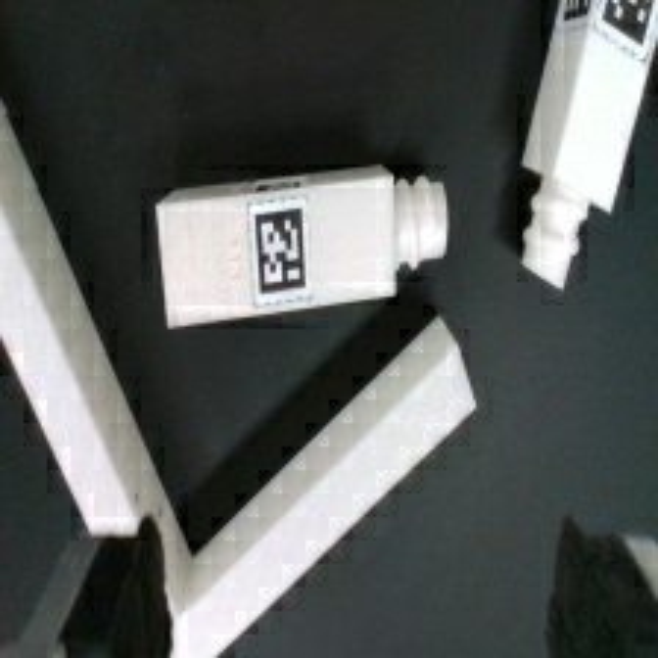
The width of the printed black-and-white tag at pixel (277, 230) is 23 mm.
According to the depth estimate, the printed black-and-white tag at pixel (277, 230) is 200 mm from the camera.
